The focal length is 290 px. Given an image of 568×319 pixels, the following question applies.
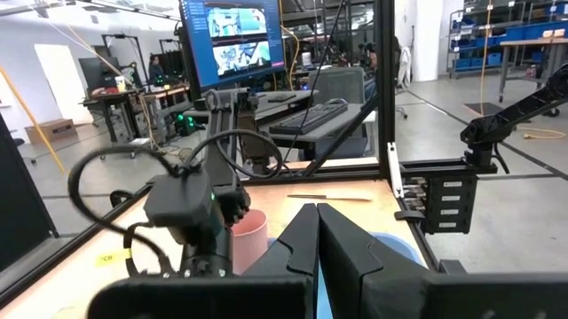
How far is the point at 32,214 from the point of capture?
235.8 cm

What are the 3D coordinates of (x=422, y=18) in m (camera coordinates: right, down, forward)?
(2.838, -3.037, 5.962)

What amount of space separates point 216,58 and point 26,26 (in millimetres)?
5256

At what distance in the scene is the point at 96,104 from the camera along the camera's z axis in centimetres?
431.2

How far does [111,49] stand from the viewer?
190.77 inches

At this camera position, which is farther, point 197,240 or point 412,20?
point 412,20

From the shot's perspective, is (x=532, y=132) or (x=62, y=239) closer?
(x=62, y=239)

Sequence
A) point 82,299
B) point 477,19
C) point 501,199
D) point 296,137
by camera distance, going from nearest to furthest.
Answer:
point 82,299, point 296,137, point 501,199, point 477,19

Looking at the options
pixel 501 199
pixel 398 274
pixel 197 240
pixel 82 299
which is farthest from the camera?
pixel 501 199

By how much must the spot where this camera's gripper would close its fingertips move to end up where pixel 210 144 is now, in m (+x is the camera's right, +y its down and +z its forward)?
(-0.123, -0.046, 0.320)

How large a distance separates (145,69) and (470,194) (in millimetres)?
5538

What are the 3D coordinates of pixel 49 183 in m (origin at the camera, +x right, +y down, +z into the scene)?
(-3.144, 0.279, 3.760)

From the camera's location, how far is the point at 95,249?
64.1cm

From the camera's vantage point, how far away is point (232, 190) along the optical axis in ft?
1.245

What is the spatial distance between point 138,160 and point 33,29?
2836 mm

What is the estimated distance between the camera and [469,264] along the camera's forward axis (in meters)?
1.596

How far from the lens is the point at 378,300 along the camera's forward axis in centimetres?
5.1

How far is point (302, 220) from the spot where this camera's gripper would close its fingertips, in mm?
21

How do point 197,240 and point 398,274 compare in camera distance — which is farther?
point 197,240

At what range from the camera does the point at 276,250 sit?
6.9 centimetres

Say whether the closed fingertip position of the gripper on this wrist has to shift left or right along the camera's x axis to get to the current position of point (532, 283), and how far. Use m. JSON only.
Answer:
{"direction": "right", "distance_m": 0.020}

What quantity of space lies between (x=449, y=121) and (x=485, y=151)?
3.894 meters

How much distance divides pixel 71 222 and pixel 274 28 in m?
2.653

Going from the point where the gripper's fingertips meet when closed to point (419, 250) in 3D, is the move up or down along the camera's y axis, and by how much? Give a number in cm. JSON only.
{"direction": "down", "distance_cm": 14.1}

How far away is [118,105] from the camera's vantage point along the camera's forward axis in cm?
455.6

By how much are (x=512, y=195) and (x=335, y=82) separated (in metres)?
1.628

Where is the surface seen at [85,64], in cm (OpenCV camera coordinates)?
(-299.9, -147.4, 423.8)
